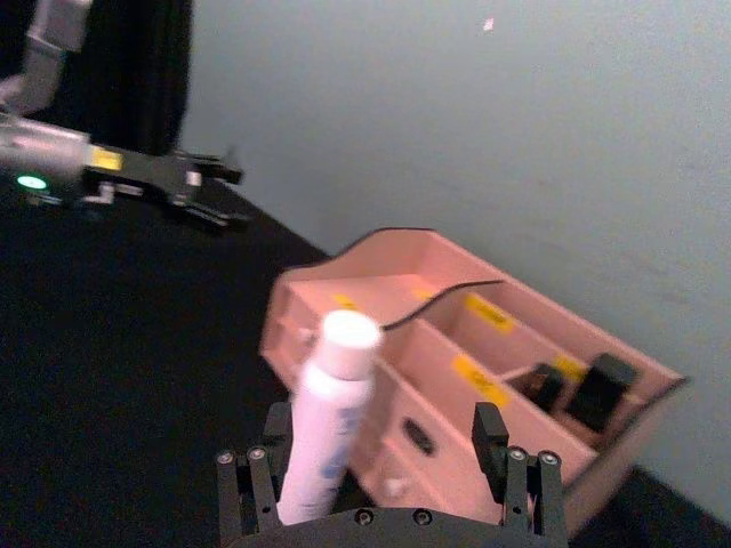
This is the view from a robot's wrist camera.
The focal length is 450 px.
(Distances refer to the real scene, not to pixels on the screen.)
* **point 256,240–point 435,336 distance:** 42.5 cm
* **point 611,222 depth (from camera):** 44.4 cm
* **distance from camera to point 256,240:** 70.3 cm
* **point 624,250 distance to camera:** 43.9 cm
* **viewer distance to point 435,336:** 35.6 cm
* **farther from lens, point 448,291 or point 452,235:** Point 452,235
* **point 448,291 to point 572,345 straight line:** 11.7 cm
